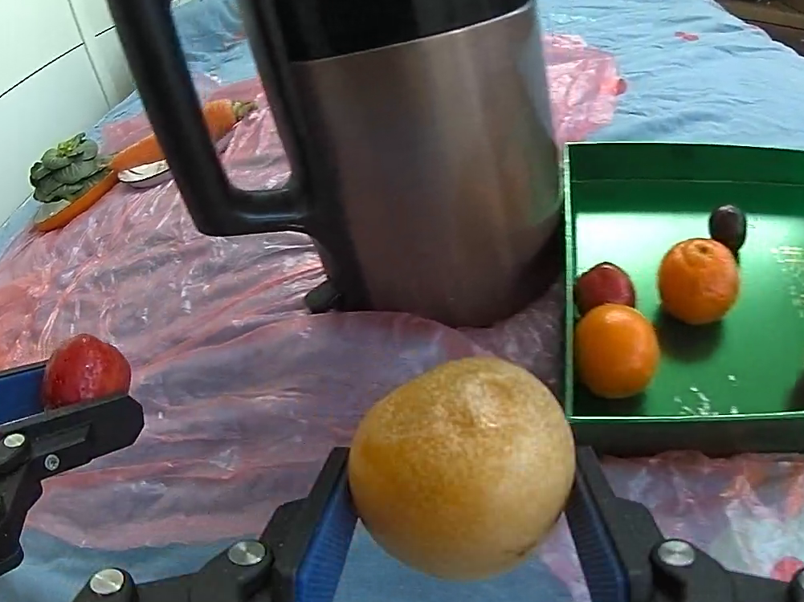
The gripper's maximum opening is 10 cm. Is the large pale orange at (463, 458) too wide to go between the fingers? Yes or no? No.
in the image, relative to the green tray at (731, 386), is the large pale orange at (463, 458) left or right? Left.
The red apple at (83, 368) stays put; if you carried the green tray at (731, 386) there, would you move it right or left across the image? Left.
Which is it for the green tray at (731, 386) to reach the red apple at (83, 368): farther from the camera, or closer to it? Closer.
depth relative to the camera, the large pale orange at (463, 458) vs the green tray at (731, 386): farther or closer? Closer.
